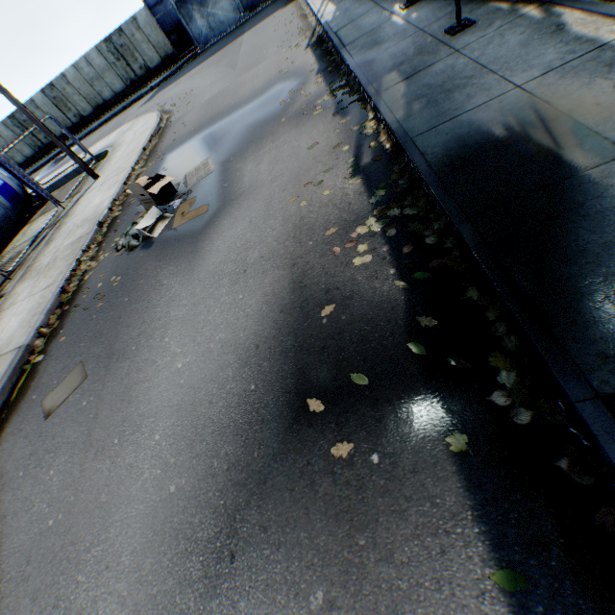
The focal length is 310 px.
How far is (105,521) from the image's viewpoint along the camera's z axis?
3.12 metres

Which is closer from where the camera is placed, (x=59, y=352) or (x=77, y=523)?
(x=77, y=523)

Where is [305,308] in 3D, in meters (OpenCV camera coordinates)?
(-0.03, 0.02, 3.57)

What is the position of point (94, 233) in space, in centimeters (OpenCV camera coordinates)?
(-575, -199, 830)

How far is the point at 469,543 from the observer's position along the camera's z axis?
1875mm

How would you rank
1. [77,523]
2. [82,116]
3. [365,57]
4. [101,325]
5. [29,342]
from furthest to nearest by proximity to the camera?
[82,116] → [365,57] → [29,342] → [101,325] → [77,523]

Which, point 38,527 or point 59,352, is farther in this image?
point 59,352

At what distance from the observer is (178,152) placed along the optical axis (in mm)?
9891

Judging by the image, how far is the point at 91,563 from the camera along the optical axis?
291cm

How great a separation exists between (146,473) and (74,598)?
1086mm

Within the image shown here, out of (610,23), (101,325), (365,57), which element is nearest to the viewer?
(610,23)

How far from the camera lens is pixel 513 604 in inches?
65.6

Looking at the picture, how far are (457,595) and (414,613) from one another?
278mm

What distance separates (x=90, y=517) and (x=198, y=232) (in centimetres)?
457

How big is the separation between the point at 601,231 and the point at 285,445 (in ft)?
10.2

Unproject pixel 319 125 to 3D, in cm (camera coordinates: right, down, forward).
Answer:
(25, -373, 630)

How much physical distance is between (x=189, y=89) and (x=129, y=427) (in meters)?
17.8

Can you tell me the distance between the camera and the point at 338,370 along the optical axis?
2.93 metres

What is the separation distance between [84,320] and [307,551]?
5899 millimetres

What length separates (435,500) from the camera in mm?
2062

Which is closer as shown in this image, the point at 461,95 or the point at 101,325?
the point at 461,95

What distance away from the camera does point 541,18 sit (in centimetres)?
452

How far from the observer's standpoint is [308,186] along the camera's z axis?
5.10 m
